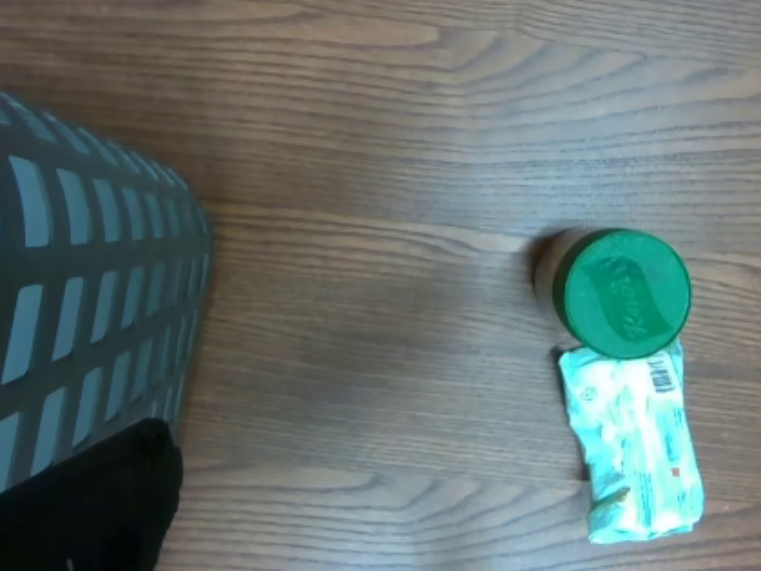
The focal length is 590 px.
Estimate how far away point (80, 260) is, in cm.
17.7
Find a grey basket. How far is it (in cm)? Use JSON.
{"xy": [51, 238], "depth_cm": 15.8}
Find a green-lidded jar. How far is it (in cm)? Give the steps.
Position in the image: (611, 281)
Edge pixels: (613, 229), (613, 356)
Size in the image = 356 − 229 = 127 px
Real size ≈ 6.3 cm
Distance from the camera = focal length × real size ÷ size in the image = 590 × 6.3 ÷ 127 = 29.3 cm
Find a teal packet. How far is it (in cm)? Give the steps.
Position in the image: (622, 392)
Edge pixels: (582, 449), (689, 432)
Size in the image = √((689 − 582)² + (449 − 432)²) = 108 px
Real size ≈ 6.5 cm
Distance from the camera = focal length × real size ÷ size in the image = 590 × 6.5 ÷ 108 = 35.5 cm
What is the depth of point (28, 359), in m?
0.155
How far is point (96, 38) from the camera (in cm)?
35.7
